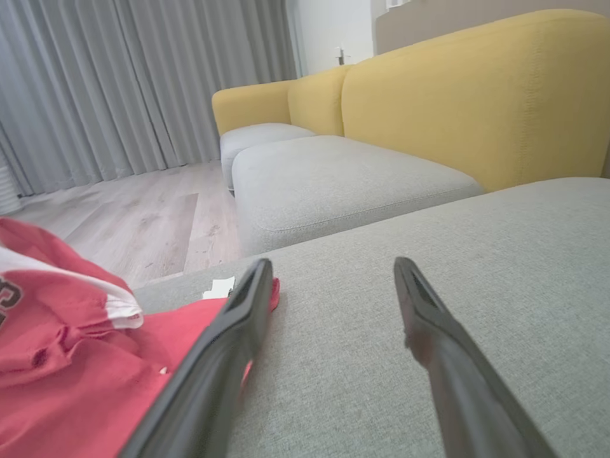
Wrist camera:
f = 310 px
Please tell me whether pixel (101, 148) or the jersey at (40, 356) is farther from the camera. pixel (101, 148)
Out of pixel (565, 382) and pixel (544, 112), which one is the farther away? pixel (544, 112)
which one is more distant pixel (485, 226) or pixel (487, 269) pixel (485, 226)
